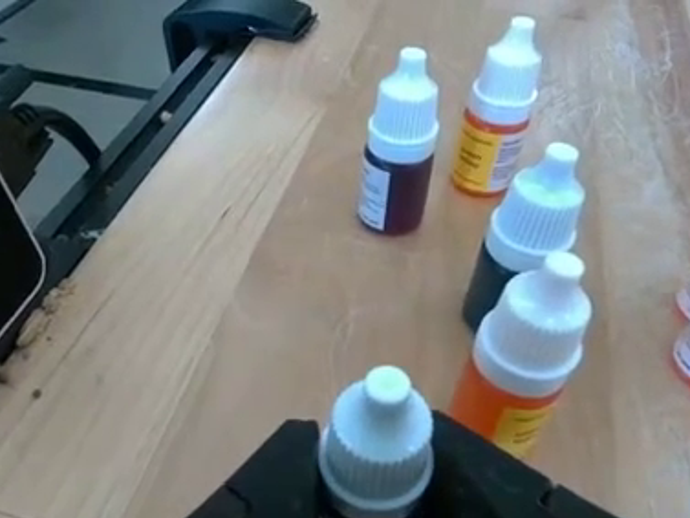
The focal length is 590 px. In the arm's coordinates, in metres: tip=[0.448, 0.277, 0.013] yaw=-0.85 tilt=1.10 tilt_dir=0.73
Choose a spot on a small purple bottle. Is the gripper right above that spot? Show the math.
Small purple bottle: pixel (376, 465)
Spot straight below the gripper: (364, 473)
Gap right in the image ~ -0.001 m
Gap up in the image ~ -0.019 m
Image right, in the arm's axes = (cos(yaw), sin(yaw)) = (cos(-0.85), sin(-0.85)) = (0.660, -0.751)
Image up, in the arm's axes = (-sin(yaw), cos(yaw)) = (0.751, 0.660)
Move = gap right * image right + gap up * image up = -0.001 * (0.660, -0.751) + (-0.019) * (0.751, 0.660) = (-0.015, -0.012) m
New position = tip + move = (0.448, 0.277) + (-0.015, -0.012) = (0.433, 0.265) m
Length of the move = sqrt((-0.015)**2 + (-0.012)**2) = 0.019 m
Lined up (within 0.02 m)? 0.019 < 0.02, so yes
